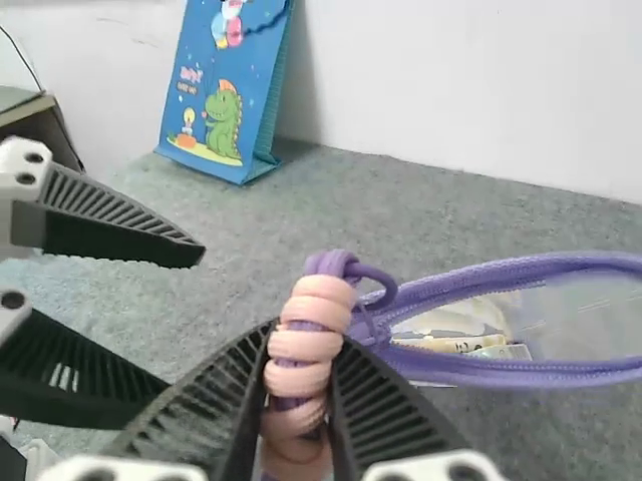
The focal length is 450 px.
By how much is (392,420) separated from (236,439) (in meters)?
0.030

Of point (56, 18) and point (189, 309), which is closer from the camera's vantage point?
point (189, 309)

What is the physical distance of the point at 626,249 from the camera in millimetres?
410

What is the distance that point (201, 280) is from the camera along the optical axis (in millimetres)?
458

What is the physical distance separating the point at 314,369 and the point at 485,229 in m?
0.390

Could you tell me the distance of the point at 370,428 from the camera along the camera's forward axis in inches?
3.45

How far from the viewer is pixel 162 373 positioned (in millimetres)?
370

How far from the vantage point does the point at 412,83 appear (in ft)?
1.783

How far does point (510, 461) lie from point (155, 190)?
0.540m

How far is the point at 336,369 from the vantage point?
109 mm

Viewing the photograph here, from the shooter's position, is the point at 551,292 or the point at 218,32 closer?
the point at 551,292

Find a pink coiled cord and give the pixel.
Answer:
[307, 307]

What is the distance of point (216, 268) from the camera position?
1.549 ft

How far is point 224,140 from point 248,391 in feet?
1.831

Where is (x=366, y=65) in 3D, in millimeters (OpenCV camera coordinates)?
(45, -219, 566)

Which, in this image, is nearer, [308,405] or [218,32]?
[308,405]

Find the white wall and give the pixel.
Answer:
(483, 80)

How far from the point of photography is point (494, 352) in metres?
0.331

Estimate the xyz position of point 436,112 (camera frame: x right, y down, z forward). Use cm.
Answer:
(12.7, -15.4, 54.4)
